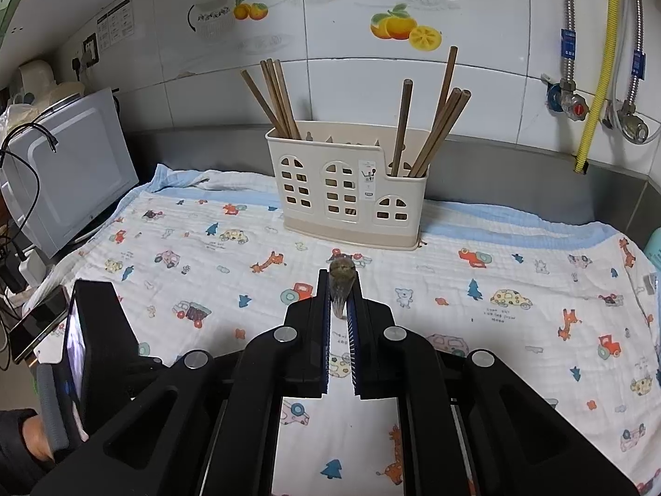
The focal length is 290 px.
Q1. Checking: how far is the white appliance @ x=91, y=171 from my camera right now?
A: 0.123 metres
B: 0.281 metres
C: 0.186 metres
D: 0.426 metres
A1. D

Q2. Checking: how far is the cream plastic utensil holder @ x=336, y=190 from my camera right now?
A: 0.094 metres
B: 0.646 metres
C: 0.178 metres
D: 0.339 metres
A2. D

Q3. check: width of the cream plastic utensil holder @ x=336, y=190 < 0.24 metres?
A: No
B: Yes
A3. B

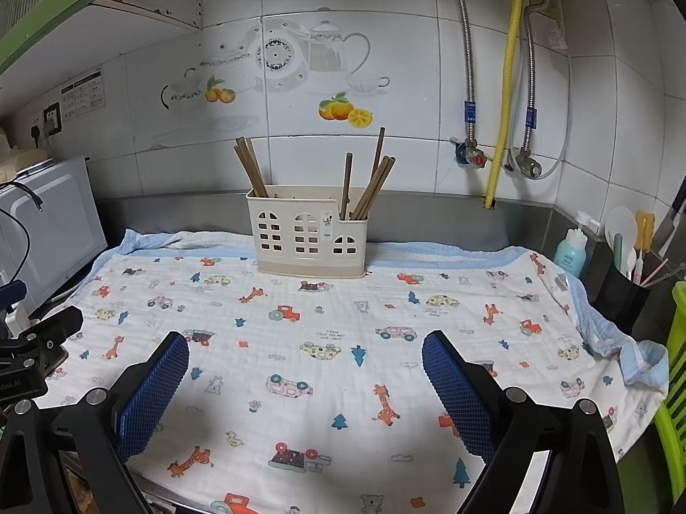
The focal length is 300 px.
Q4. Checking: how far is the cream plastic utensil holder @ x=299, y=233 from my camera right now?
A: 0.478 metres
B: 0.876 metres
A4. A

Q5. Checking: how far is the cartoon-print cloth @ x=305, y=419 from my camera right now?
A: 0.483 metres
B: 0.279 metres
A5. B

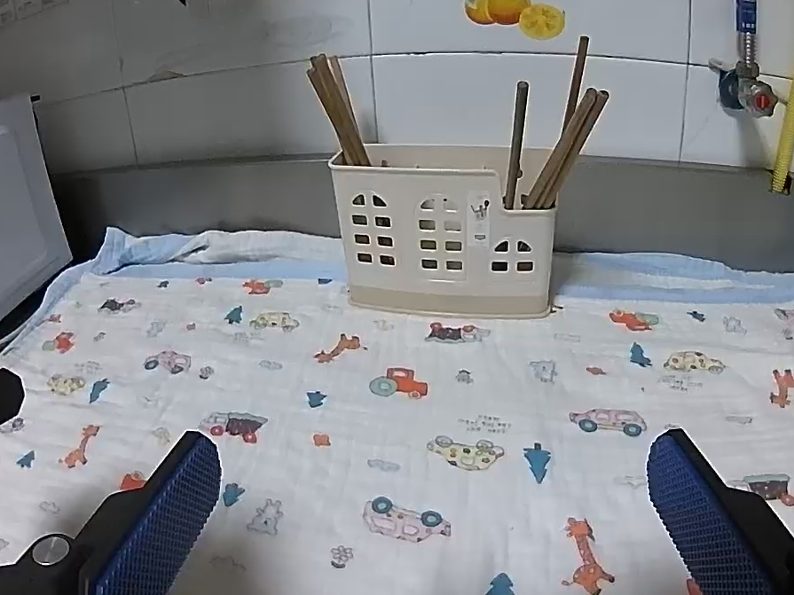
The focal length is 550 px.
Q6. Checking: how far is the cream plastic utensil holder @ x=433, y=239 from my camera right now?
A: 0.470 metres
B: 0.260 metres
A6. A

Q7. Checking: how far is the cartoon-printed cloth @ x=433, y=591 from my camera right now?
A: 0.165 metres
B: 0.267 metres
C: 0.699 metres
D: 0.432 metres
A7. B

